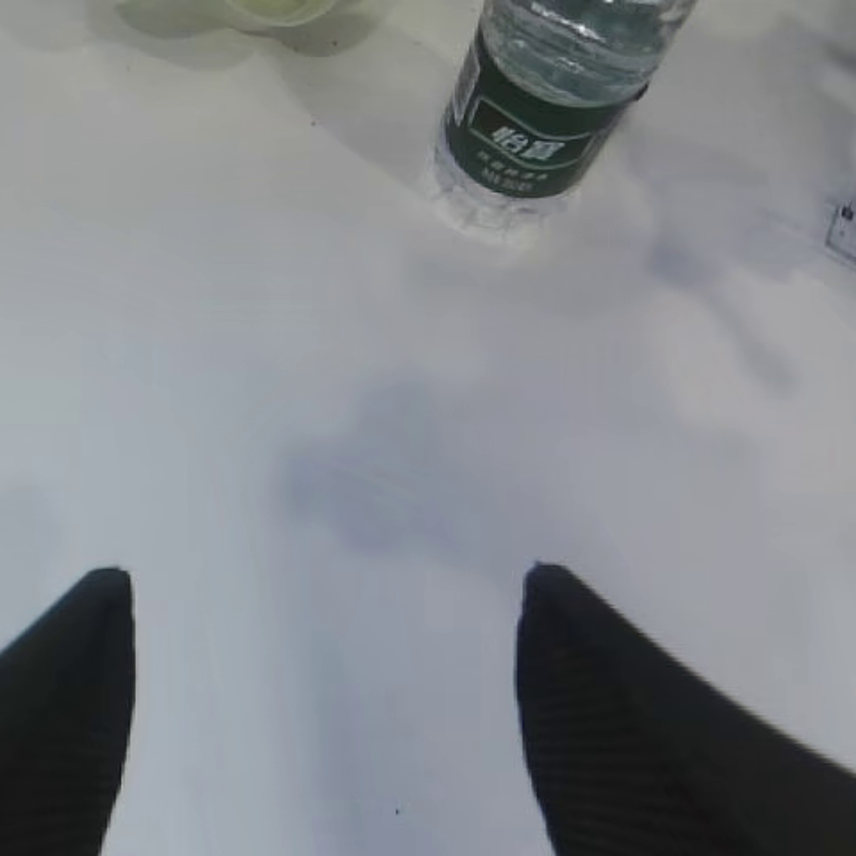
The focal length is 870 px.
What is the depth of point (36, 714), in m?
0.083
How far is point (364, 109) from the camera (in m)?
0.366
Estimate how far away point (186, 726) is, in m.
0.283
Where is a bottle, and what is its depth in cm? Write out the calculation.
Location: (553, 72)
Edge pixels: (470, 47), (611, 129)
Size in pixels = sqrt((611 - 470)**2 + (129 - 47)**2) = 163 px
Real size ~ 5.4 cm
Distance = focal length * real size / size in pixels = 870 * 5.4 / 163 = 28.8 cm
